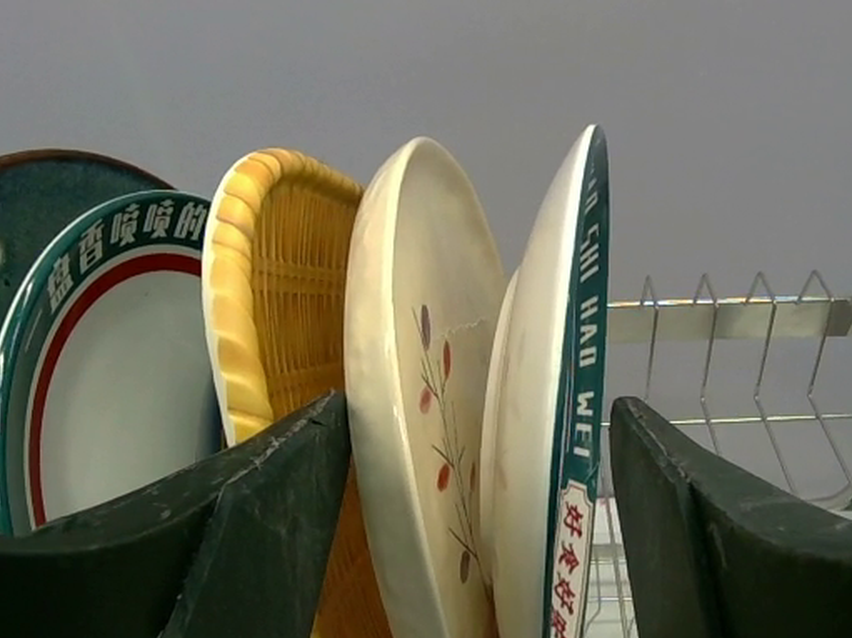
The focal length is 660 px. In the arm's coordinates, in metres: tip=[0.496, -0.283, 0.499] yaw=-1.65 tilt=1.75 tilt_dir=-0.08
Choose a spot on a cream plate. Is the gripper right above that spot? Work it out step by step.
Cream plate: at (549, 428)
Where the gripper would land: (482, 535)
Error right in the picture ≈ 0.016 m
Error up in the picture ≈ -0.009 m (measured parallel to the ground, though from here the point appears above the landing spot)
Picture right, in the arm's axes = (cos(yaw), sin(yaw)) = (cos(-1.65), sin(-1.65)) = (-0.079, -0.997)
Picture up, in the arm's axes = (-sin(yaw), cos(yaw)) = (0.997, -0.079)
Move = error right · picture right + error up · picture up = 0.016 · (-0.079, -0.997) + (-0.009) · (0.997, -0.079) = (-0.010, -0.015) m
New position = tip + move = (0.496, -0.283) + (-0.010, -0.015) = (0.486, -0.298) m
Length of the move = √((-0.010)² + (-0.015)²) = 0.018 m
Lined up (within 0.02 m)? 0.018 < 0.02, so yes
